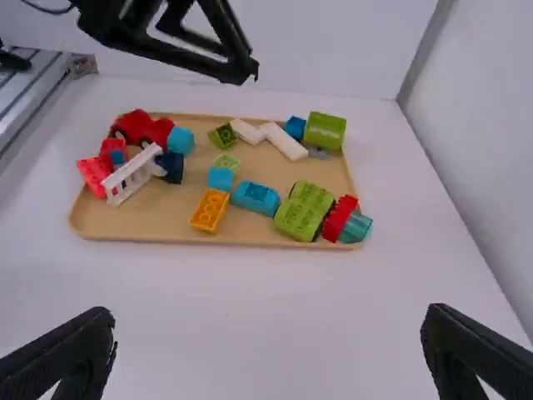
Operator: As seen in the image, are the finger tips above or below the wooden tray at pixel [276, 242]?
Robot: below
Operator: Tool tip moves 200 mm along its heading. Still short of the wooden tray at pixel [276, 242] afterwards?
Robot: yes
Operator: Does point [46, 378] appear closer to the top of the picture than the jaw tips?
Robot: no
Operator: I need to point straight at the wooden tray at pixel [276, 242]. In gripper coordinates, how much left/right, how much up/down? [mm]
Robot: right: 9, down: 151
